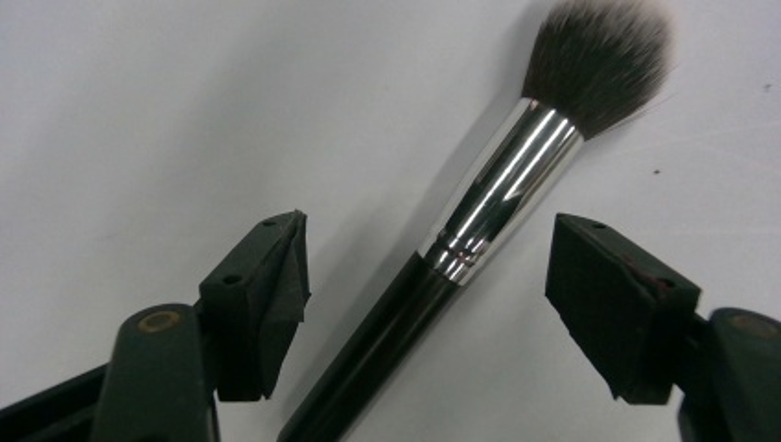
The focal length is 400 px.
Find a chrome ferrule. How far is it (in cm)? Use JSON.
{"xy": [533, 146], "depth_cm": 10.2}
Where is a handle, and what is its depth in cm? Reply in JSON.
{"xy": [419, 293], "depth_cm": 10.9}
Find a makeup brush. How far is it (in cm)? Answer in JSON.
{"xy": [597, 65], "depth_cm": 9.4}
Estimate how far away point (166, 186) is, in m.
0.121
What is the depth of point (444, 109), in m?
0.118
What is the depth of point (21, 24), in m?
0.114
